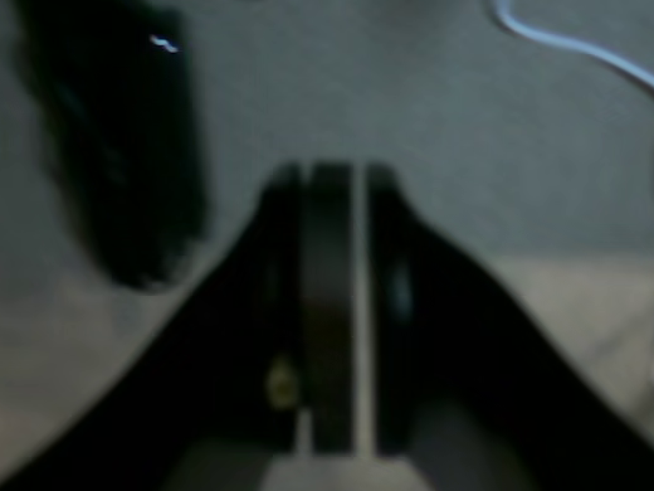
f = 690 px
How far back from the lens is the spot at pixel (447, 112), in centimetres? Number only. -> 56.1
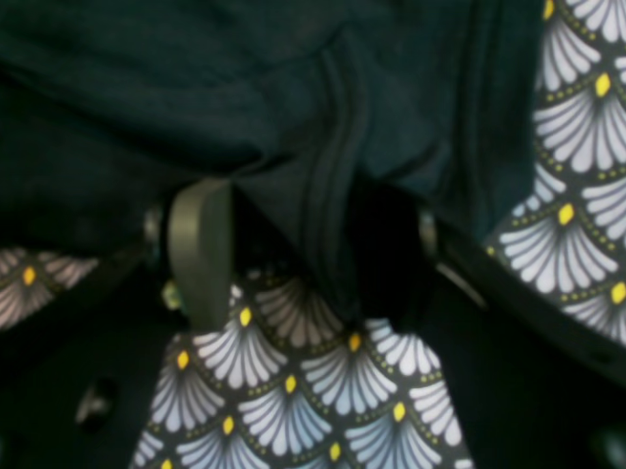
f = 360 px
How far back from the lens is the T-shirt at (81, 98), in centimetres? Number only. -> 10.4
